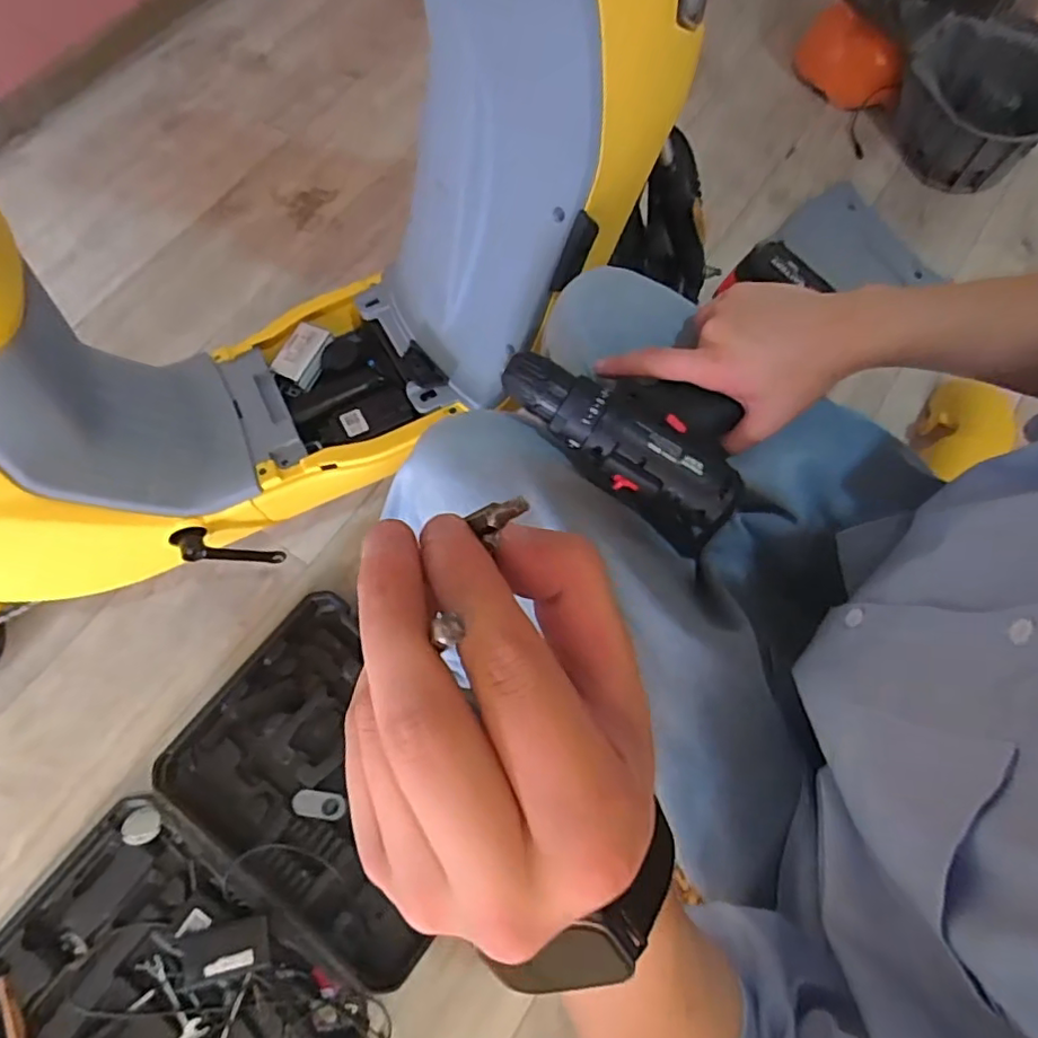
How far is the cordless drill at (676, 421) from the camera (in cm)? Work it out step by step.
Opposite edges: (791, 252), (585, 477)
Actual size ≈ 21.4 cm
Size in pixels = √((791 − 585)² + (477 − 252)²) = 305 px
Focal length ≈ 650 px
Distance = focal length × actual size / size in pixels = 650 × 21.4 / 305 = 45.6 cm
